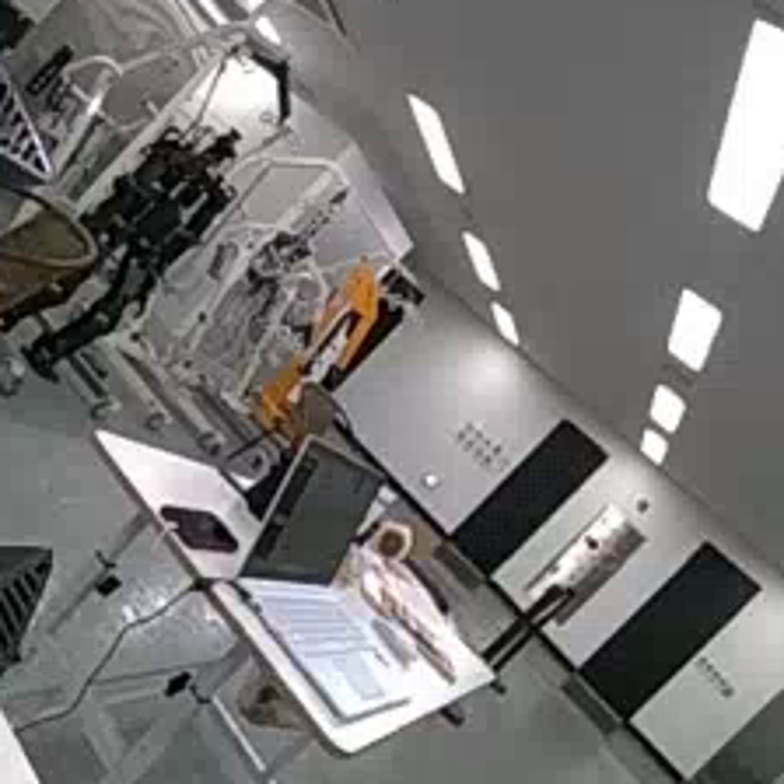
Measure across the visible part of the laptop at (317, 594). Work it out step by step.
True size ~ 34.1 cm
Edge pixels: (299, 451), (332, 704)
Size in the image = sqrt((332 - 299)**2 + (704 - 451)**2) = 255 px
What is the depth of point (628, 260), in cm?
484.1
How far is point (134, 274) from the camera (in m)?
3.462
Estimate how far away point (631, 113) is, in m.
3.530
